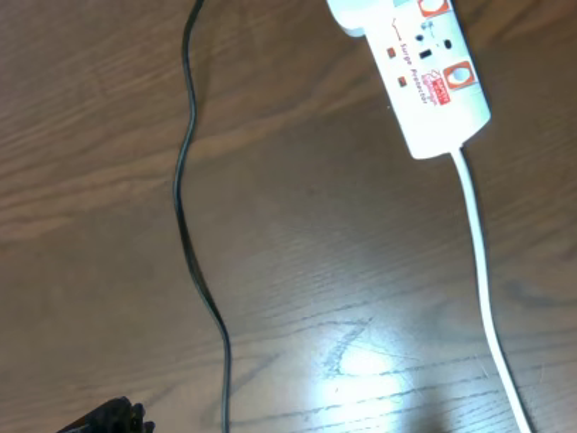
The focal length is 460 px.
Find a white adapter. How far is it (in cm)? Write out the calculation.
Location: (408, 27)
Opposite edges: (382, 80), (461, 35)
Apparent size = √((461 - 382)² + (80 - 35)²) = 91 px
Physical size ≈ 6.4 cm
Depth = focal length · physical size / apparent size = 460 · 6.4 / 91 = 32.4 cm
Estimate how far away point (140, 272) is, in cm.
42.4
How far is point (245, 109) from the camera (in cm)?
38.1
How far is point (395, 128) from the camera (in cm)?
36.8
